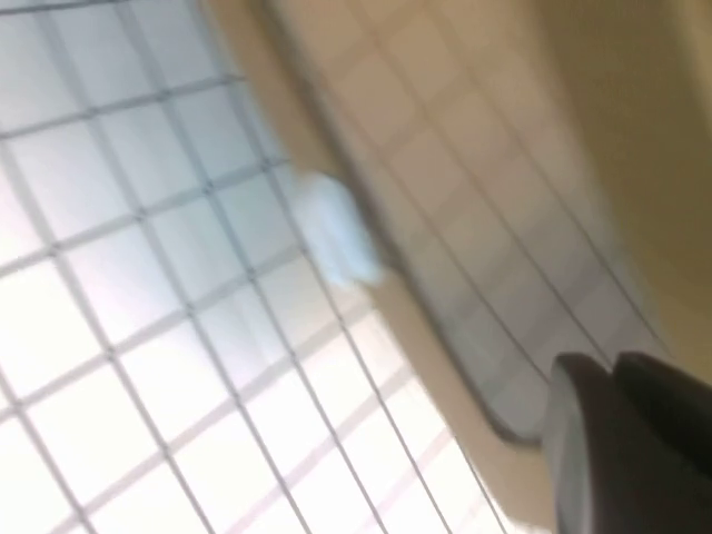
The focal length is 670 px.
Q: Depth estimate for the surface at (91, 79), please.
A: 304 mm
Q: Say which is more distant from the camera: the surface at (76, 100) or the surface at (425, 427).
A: The surface at (425, 427)
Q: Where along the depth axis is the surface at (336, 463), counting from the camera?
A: 346 mm
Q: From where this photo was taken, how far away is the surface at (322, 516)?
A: 332 mm
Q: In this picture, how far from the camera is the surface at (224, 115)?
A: 349 mm
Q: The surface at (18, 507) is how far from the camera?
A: 246 mm
